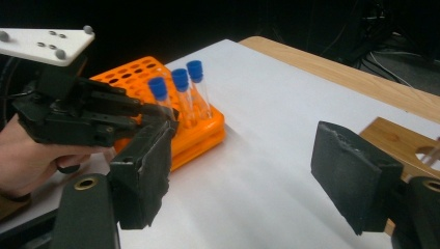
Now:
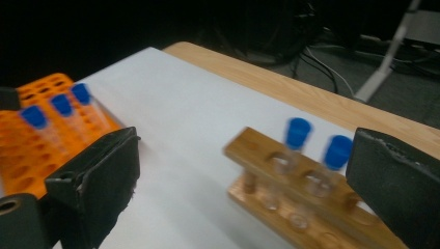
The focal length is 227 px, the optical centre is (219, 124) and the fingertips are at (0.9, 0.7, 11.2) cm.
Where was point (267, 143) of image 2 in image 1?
[410, 136]
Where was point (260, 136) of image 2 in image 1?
[399, 128]
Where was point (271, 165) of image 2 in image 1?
[419, 160]
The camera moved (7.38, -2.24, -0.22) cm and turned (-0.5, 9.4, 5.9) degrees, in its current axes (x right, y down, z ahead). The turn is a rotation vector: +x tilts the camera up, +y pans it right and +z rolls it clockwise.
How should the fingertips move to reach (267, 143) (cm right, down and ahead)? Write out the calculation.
In image 1: (410, 136)
Lens distortion: small
Without the rotation = (410, 136) rotated by (0.5, -9.4, -5.9) degrees = (354, 117)
Disparity in x = 354 − 267 = 87 px
Pixels from centre = 354 − 219 = 135 px
Depth = (focal length × move right − pixels from centre × move ahead) / disparity = (227 × 7.38 − 135 × (-0.22)) / 87 = (1675.26 − (-29.7)) / 87 = 1704.96 / 87 = 19.6 cm
Right of the camera = (x − centre x) × depth / focal length = (267 − 219) × 19.6 / 227 = 4.1 cm
Down from the camera = (y − centre y) × depth / focal length = (143 − 124) × 19.6 / 227 = 1.6 cm
From the fingertips = (right, down, depth) − fingertips = (4.1, 1.6, 19.6) − (0.9, 0.7, 11.2) = (3.2, 0.9, 8.4) cm
Between the fingers? no
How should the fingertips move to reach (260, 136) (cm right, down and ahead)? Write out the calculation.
In image 1: (399, 128)
Lens distortion: small
Without the rotation = (399, 128) rotated by (0.5, -9.4, -5.9) degrees = (344, 111)
Disparity in x = 344 − 260 = 84 px
Pixels from centre = 344 − 219 = 125 px
Depth = (focal length × move right − pixels from centre × move ahead) / disparity = (227 × 7.38 − 125 × (-0.22)) / 84 = (1675.26 − (-27.5)) / 84 = 1702.76 / 84 = 20.3 cm
Right of the camera = (x − centre x) × depth / focal length = (260 − 219) × 20.3 / 227 = 3.7 cm
Down from the camera = (y − centre y) × depth / focal length = (136 − 124) × 20.3 / 227 = 1.1 cm
From the fingertips = (right, down, depth) − fingertips = (3.7, 1.1, 20.3) − (0.9, 0.7, 11.2) = (2.8, 0.4, 9.1) cm
Between the fingers? no
